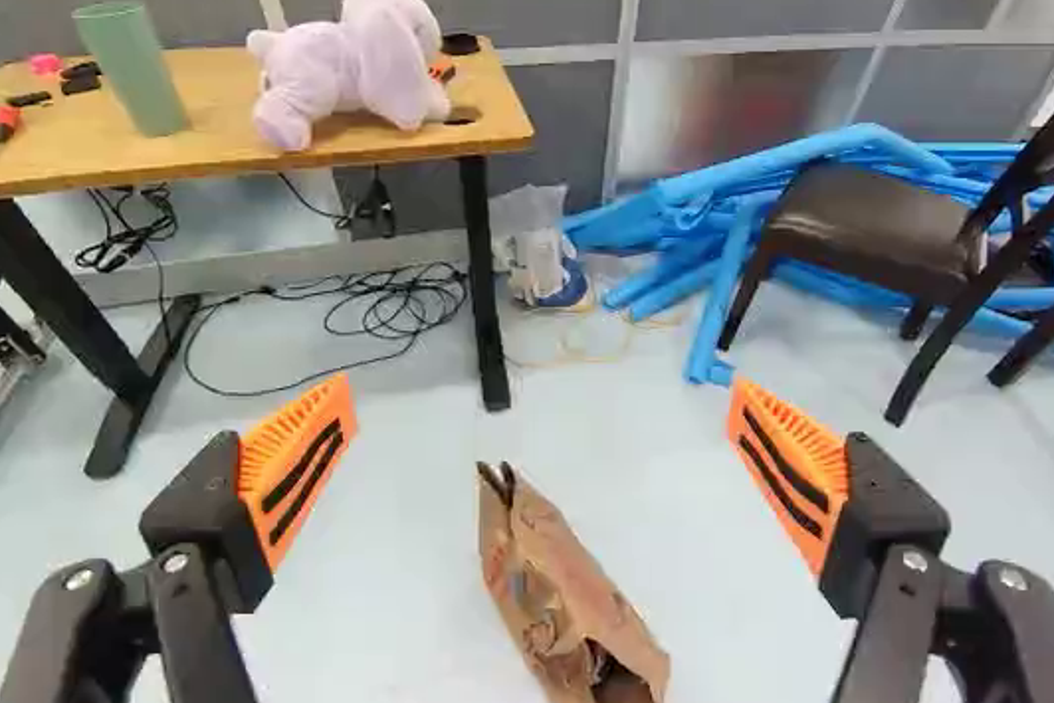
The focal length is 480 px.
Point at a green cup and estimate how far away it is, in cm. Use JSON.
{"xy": [133, 68], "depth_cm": 64.0}
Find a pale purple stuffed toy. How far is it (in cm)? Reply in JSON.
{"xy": [351, 66], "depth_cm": 68.5}
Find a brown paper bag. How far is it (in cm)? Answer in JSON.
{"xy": [563, 610], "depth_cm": 61.1}
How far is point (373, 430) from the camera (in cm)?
114.1
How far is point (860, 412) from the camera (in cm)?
119.6
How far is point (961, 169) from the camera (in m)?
1.583
